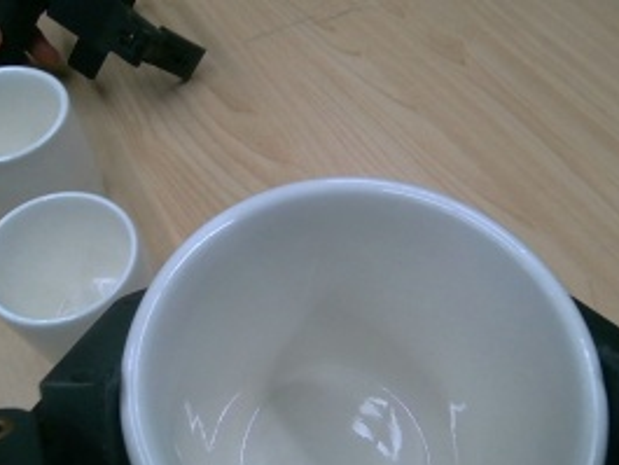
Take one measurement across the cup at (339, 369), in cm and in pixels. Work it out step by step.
Real span: about 6.8 cm
Endpoints: (122, 369), (601, 369)
Span in pixels = 601 - 122 = 479 px
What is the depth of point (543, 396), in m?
0.08
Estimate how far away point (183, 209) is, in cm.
29.5
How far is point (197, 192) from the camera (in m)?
0.30
